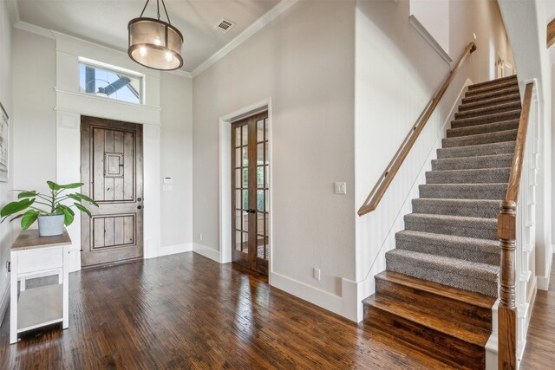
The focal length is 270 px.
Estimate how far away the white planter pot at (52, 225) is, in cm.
254.9
